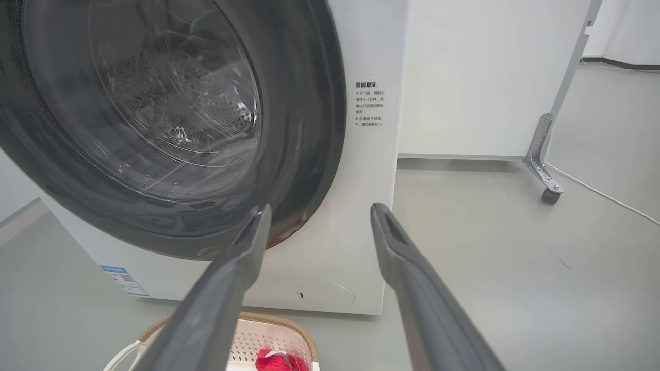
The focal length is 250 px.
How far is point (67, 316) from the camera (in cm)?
60.1
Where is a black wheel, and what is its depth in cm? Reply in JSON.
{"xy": [550, 196], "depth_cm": 77.0}
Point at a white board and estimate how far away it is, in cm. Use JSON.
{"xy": [480, 77], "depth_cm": 75.4}
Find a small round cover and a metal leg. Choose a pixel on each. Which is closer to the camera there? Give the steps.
Small round cover: pixel (325, 296), depth ≈ 49.3 cm
Metal leg: pixel (539, 149), depth ≈ 86.0 cm
Depths: 49.3 < 86.0
Closer to the camera: small round cover
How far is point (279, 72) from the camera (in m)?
0.268
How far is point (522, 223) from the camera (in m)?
0.728
